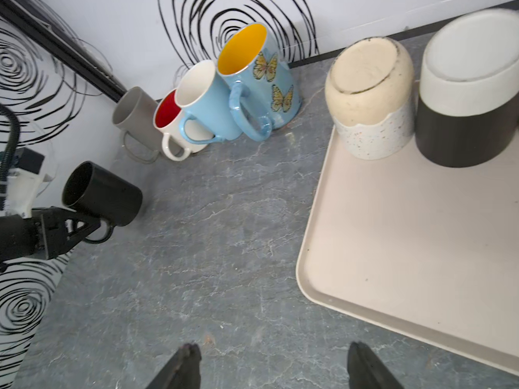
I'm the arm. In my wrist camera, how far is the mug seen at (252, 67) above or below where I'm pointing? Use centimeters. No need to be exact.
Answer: up 9
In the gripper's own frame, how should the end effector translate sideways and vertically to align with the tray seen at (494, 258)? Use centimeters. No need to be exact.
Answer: right 20; down 5
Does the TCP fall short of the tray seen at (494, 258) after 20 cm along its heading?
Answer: no
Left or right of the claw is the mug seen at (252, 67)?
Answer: left
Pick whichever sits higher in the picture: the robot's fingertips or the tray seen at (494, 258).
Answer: the tray seen at (494, 258)
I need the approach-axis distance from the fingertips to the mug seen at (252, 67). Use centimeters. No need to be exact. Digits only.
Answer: 30
